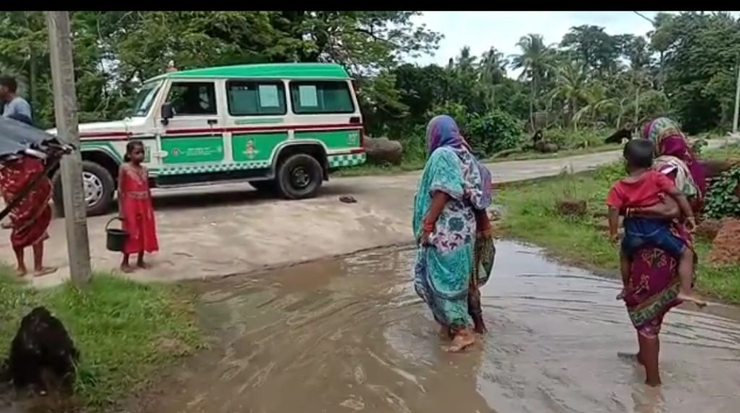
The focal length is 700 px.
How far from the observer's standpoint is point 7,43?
50.9ft

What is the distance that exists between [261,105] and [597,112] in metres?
21.2

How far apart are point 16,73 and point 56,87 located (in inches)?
526

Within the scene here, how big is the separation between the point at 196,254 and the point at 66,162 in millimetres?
2206

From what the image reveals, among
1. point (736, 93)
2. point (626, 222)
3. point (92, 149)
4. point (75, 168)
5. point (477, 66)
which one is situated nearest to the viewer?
point (626, 222)

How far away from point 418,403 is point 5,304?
10.9 ft

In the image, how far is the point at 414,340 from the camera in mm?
4672

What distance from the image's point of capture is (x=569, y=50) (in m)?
42.3

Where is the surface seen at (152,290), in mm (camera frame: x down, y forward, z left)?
(687, 5680, 1773)

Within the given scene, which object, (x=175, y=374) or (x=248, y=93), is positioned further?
(x=248, y=93)

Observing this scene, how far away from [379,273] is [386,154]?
10.3 meters

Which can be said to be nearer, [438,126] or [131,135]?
[438,126]

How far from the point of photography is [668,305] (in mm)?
3621

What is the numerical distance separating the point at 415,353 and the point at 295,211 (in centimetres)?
534

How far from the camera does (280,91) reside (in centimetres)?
1037

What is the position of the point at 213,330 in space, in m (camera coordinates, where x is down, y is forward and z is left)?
(0.88, 4.95, 1.11)

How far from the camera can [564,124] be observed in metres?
29.1

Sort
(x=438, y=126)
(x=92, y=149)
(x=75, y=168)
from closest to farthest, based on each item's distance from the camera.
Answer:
(x=438, y=126), (x=75, y=168), (x=92, y=149)

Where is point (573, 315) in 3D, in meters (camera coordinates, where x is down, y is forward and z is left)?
(0.82, 5.22, -1.53)

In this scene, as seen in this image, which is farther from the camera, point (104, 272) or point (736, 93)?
point (736, 93)

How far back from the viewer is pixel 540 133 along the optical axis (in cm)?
2358

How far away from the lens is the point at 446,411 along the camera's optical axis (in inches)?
139

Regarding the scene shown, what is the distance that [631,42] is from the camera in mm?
43000
